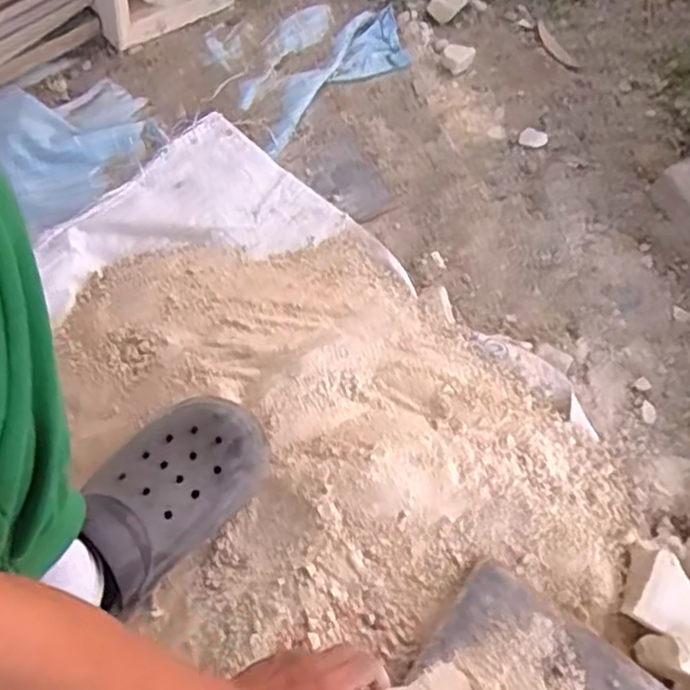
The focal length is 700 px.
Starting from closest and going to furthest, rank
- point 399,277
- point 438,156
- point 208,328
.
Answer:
point 208,328, point 399,277, point 438,156

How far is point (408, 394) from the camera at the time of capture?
708 mm

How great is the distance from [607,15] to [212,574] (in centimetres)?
108.2

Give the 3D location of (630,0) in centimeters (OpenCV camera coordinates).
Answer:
(48.0, -58.4, 119.9)

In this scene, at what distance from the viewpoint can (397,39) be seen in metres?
1.053

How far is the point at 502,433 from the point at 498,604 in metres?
0.158

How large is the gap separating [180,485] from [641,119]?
86.3cm

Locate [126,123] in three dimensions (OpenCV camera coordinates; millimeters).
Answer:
(-282, -285, 864)

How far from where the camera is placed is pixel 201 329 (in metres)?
0.730

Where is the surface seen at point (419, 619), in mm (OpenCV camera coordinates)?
(63, 239, 626)

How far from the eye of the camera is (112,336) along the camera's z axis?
2.350ft

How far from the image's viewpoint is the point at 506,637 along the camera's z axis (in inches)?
24.18

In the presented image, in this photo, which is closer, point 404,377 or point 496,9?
point 404,377

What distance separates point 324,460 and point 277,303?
19.2 centimetres

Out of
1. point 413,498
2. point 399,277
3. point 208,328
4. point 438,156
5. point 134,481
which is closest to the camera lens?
point 134,481

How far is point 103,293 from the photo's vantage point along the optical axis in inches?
29.87

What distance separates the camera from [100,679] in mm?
325

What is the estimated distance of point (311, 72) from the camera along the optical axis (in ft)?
3.219

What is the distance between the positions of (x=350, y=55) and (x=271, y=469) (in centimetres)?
66.8

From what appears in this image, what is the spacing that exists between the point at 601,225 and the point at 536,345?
0.238 m

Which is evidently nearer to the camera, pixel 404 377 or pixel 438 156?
pixel 404 377

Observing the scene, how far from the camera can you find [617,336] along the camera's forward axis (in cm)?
84.9

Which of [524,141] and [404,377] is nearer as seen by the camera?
[404,377]
